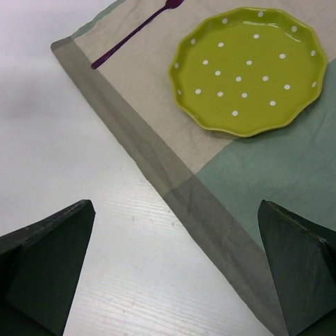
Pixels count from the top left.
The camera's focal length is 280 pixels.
Input: Give me the depth of the lime plate at (250, 70).
Output: 36.0 centimeters
Input: Tell me which of the spot at pixel (74, 131) and the spot at pixel (155, 316) sits nearer to the lens.
Output: the spot at pixel (155, 316)
Input: Depth to the spot at pixel (290, 81), please.
Output: 34.0 centimeters
Input: Looking at this photo, is the spot at pixel (21, 260) farther from the camera than the spot at pixel (290, 156)?
Output: no
